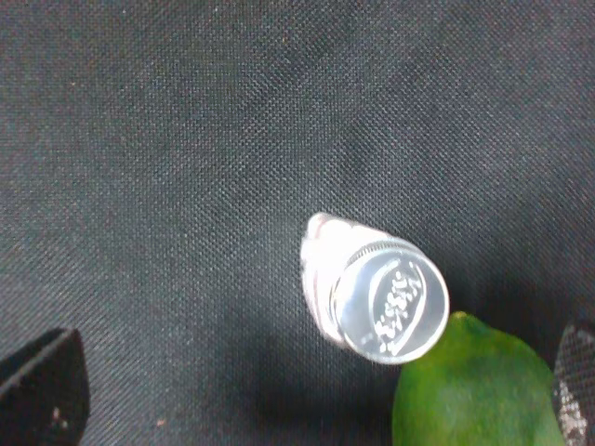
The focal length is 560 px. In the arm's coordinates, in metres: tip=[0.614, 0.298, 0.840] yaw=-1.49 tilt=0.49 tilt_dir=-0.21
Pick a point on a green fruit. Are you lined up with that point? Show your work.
Green fruit: at (478, 390)
Where the gripper would land: (274, 319)
Error right in the picture ~ 0.053 m
Error up in the picture ~ -0.015 m
Picture right, in the arm's axes = (cos(yaw), sin(yaw)) = (cos(-1.49), sin(-1.49)) = (0.081, -0.997)
Picture up, in the arm's axes = (-sin(yaw), cos(yaw)) = (0.997, 0.081)
Move = error right * picture right + error up * picture up = 0.053 * (0.081, -0.997) + (-0.015) * (0.997, 0.081) = (-0.011, -0.054) m
Goal = tip + move = (0.614, 0.298) + (-0.011, -0.054) = (0.603, 0.244) m
Distance to move = sqrt((-0.011)**2 + (-0.054)**2) = 0.055 m
Lined up (within 0.02 m)? 0.055 >= 0.02, so no
